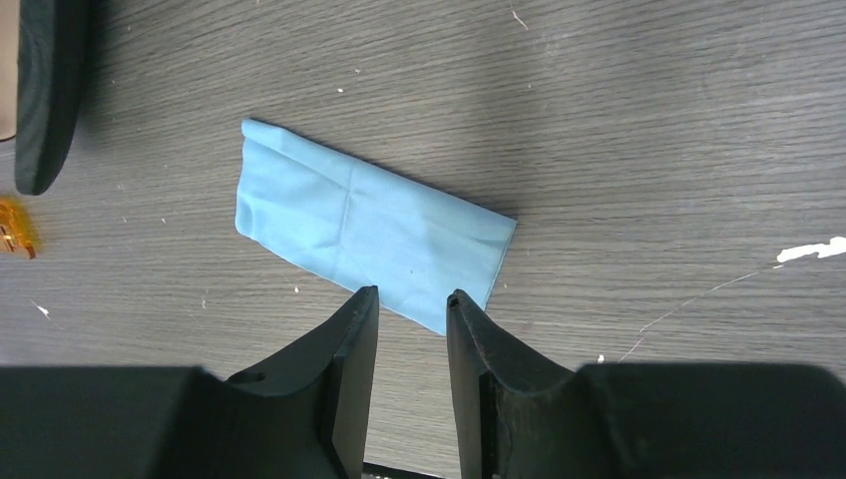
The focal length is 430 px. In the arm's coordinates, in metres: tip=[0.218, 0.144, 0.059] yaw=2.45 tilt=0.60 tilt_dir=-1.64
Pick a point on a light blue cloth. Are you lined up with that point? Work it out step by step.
Light blue cloth: pixel (368, 229)
Where the gripper would land if lowered straight down: (451, 246)
Gap right in the picture ≈ -0.041 m
Gap up in the picture ≈ 0.002 m
Picture right, in the arm's axes = (cos(yaw), sin(yaw)) = (cos(2.45), sin(2.45)) = (-0.770, 0.638)
Picture up, in the arm's axes = (-sin(yaw), cos(yaw)) = (-0.638, -0.770)
Move = gap right · picture right + gap up · picture up = -0.041 · (-0.770, 0.638) + 0.002 · (-0.638, -0.770) = (0.030, -0.028) m
Goal = tip + move = (0.218, 0.144) + (0.030, -0.028) = (0.248, 0.116) m
Distance to move = √(0.030² + (-0.028)²) = 0.041 m
Lined up (within 0.02 m)? 0.041 ≥ 0.02, so no
